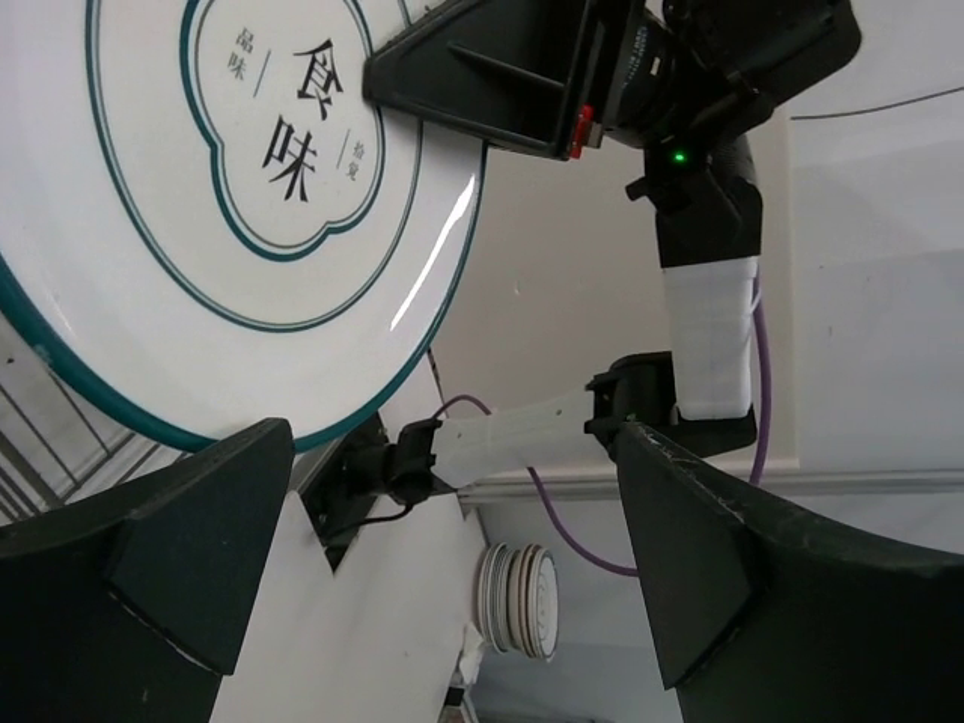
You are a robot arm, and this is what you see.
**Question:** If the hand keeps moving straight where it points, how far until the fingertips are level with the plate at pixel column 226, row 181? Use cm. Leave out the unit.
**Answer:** 3.9

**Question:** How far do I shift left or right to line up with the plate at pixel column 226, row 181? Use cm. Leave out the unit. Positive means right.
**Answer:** -5.2

